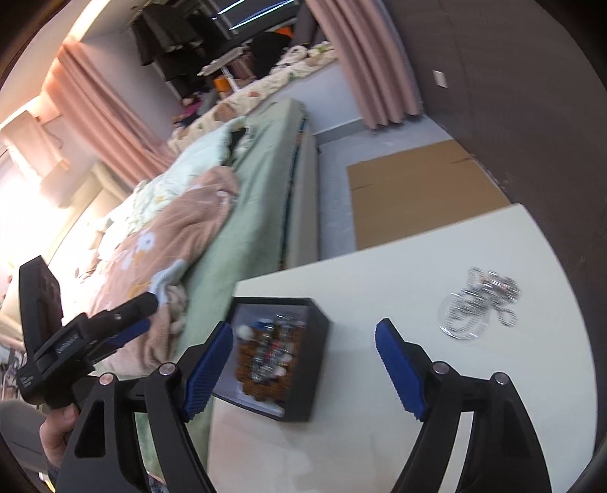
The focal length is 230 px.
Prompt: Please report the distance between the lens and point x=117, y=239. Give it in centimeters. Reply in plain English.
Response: Depth: 98.1 cm.

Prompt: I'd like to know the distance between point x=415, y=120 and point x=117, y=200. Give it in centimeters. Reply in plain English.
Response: Best guess: 280.3 cm.

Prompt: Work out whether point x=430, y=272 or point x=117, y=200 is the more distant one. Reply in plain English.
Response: Point x=117, y=200 is farther.

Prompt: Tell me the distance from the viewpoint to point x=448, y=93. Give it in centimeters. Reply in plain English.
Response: 77.2 cm or so.

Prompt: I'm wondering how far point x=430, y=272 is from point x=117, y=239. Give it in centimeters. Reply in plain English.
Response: Best guess: 139.6 cm.

